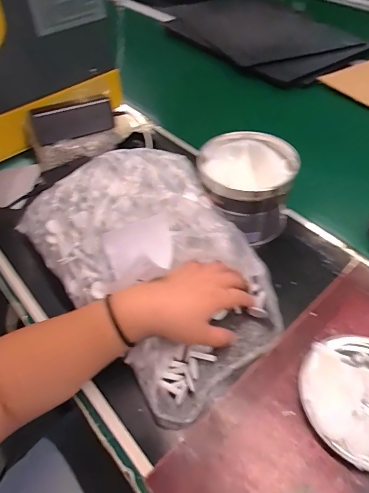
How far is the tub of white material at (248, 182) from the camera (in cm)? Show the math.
Opposite edges: (254, 131), (254, 246)
Physical size ≈ 16.2 cm
Apparent size = 246 - 131 = 115 px
Focal length ≈ 360 px
Depth = focal length × physical size / apparent size = 360 × 16.2 / 115 = 50.7 cm
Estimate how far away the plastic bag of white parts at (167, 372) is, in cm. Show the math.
Opposite edges: (81, 166), (231, 375)
Physical size ≈ 30.3 cm
Apparent size = √((231 - 81)² + (375 - 166)²) = 257 px
Depth = focal length × physical size / apparent size = 360 × 30.3 / 257 = 42.4 cm
